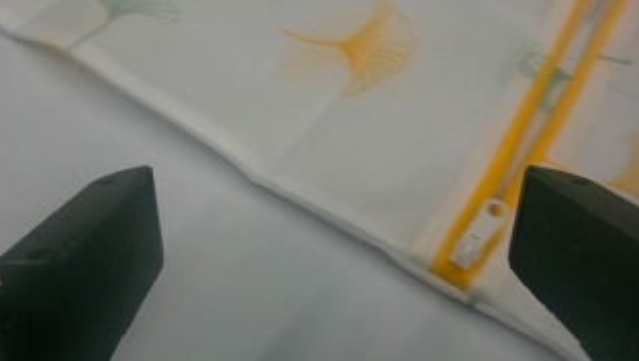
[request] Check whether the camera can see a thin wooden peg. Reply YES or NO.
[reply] NO.
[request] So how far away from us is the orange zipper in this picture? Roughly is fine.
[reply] 20 cm.
